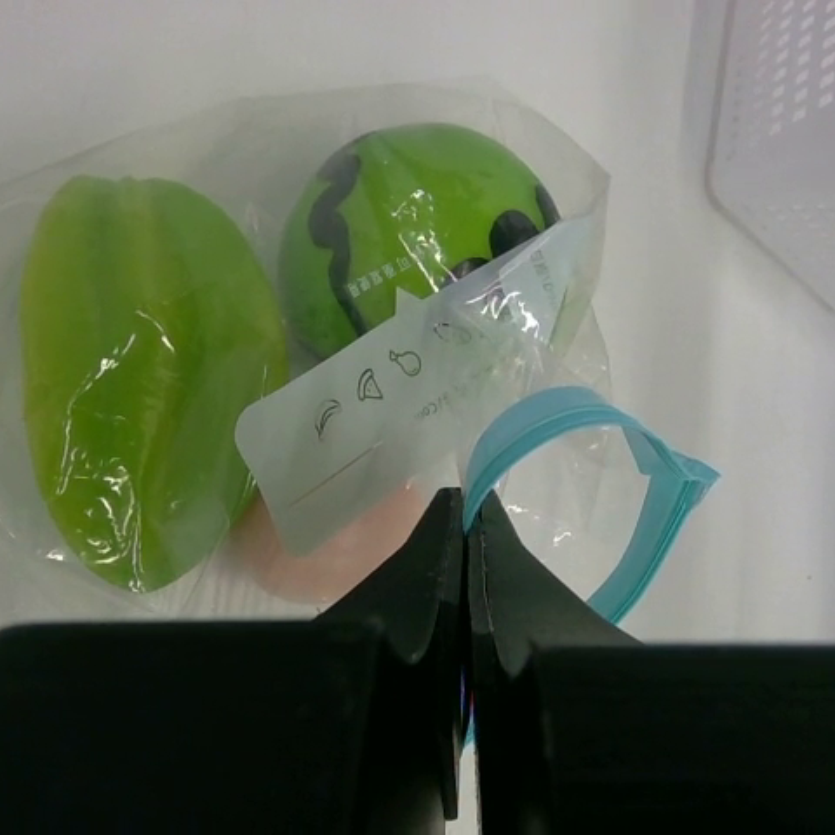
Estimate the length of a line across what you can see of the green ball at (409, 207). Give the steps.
Actual size ≈ 7.3 cm
Opposite edges: (280, 283), (509, 150)
Size in the image = √((509 − 280)² + (283 − 150)²) = 265 px
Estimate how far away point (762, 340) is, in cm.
41.5
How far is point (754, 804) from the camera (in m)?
0.03
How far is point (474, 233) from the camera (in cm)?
17.2
